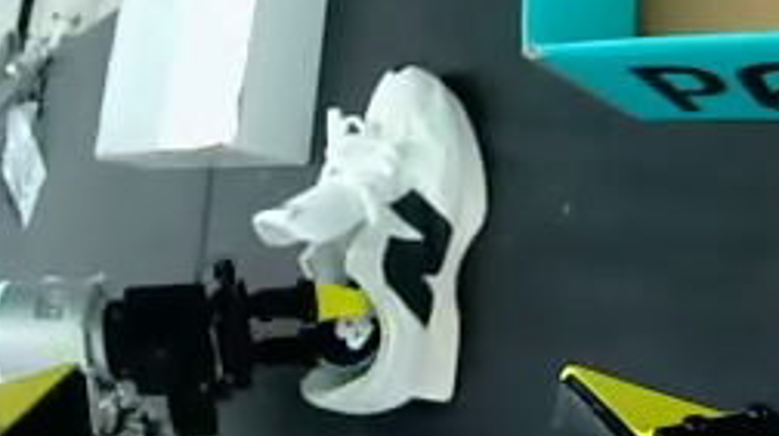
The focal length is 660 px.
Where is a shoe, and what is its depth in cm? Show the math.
Location: (394, 214)
Endpoints: (347, 120), (428, 396)
Size in pixels = sqrt((428 - 347)**2 + (396 - 120)**2) = 288 px
Actual size ~ 23.9 cm
Depth = focal length * actual size / size in pixels = 660 * 23.9 / 288 = 54.8 cm
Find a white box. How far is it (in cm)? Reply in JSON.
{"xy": [214, 60], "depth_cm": 88.9}
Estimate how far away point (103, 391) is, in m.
0.446
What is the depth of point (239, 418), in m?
0.730
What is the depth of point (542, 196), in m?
0.489
